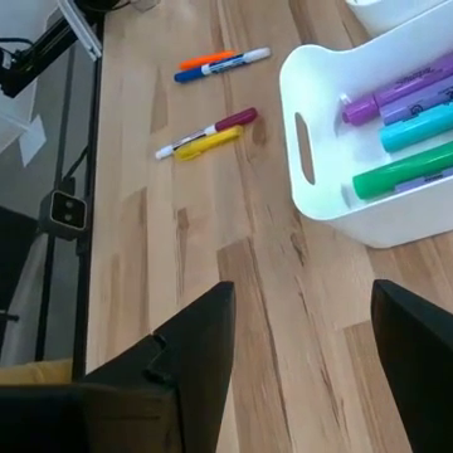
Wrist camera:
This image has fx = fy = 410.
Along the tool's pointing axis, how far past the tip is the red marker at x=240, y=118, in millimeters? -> 317 mm
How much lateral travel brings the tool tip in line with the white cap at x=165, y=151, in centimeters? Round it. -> left 13 cm
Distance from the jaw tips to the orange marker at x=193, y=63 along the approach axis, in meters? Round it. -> 0.42 m
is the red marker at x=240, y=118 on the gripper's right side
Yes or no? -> no
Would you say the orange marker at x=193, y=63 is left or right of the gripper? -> left
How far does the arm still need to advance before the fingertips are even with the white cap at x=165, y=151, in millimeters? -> 359 mm
